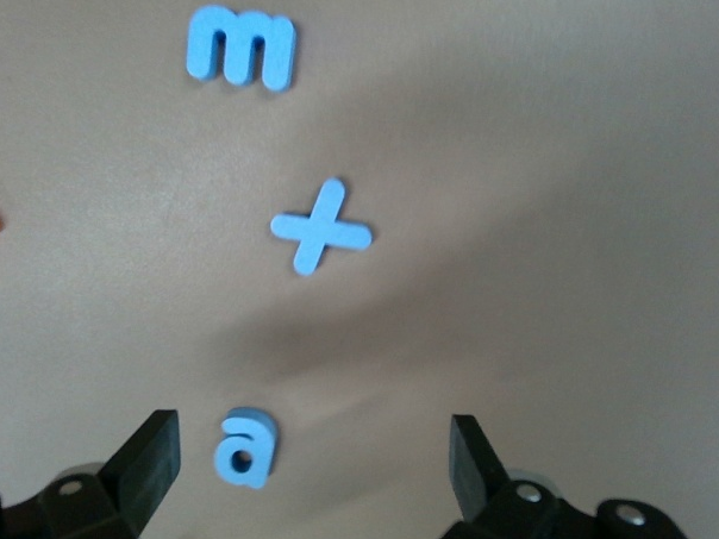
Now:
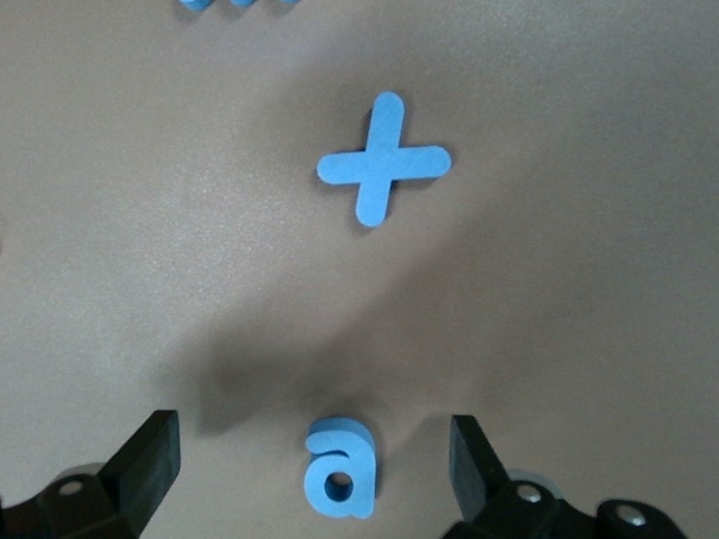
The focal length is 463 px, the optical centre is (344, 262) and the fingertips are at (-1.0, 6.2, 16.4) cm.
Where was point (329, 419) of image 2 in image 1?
[243, 409]
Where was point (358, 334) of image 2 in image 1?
[280, 350]
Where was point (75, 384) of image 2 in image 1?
[46, 344]
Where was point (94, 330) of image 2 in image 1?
[71, 304]
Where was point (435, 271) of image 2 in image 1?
[346, 317]
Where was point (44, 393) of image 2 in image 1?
[18, 344]
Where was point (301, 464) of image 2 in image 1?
[216, 439]
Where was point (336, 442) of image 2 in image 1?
[245, 427]
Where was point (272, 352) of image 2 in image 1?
[210, 350]
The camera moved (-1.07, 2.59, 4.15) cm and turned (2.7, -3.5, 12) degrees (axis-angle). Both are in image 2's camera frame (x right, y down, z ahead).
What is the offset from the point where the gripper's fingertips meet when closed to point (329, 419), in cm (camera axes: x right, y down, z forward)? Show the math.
In image 1: (243, 409)
Lens distortion: small
Corrected for the turn = (243, 409) rotated by (-2.7, 3.5, -12) degrees = (306, 447)
Disparity in y = 447 - 419 = 28 px
Pixels from centre = 447 - 262 = 185 px
Depth = (focal length × move down - pixels from centre × move ahead) / disparity = (463 × 2.59 - 185 × 4.15) / 28 = (1199.17 - 767.75) / 28 = 431.42 / 28 = 15.4 cm
Right of the camera = (x - centre x) × depth / focal length = (329 - 344) × 15.4 / 463 = -0.5 cm
Down from the camera = (y - centre y) × depth / focal length = (419 - 262) × 15.4 / 463 = 5.2 cm
Offset = (right, down, depth) - fingertips = (-0.5, 5.2, 15.4) - (-1.0, 6.2, 16.4) = (0.5, -1.0, -1.0) cm
Would the fingertips close on that exact spot? maybe
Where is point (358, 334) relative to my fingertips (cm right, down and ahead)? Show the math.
In image 1: (280, 350)
Lens distortion: small
Corrected for the turn = (280, 350) rotated by (-2.7, 3.5, -12) degrees = (330, 381)
Disparity in y = 381 - 334 = 47 px
Pixels from centre = 381 - 262 = 119 px
Depth = (focal length × move down - pixels from centre × move ahead) / disparity = (463 × 2.59 - 119 × 4.15) / 47 = (1199.17 - 493.85) / 47 = 705.32 / 47 = 15.0 cm
Right of the camera = (x - centre x) × depth / focal length = (358 - 344) × 15.0 / 463 = 0.5 cm
Down from the camera = (y - centre y) × depth / focal length = (334 - 262) × 15.0 / 463 = 2.3 cm
Offset = (right, down, depth) - fingertips = (0.5, 2.3, 15.0) - (-1.0, 6.2, 16.4) = (1.5, -3.9, -1.4) cm
Would the fingertips close on that exact spot? no
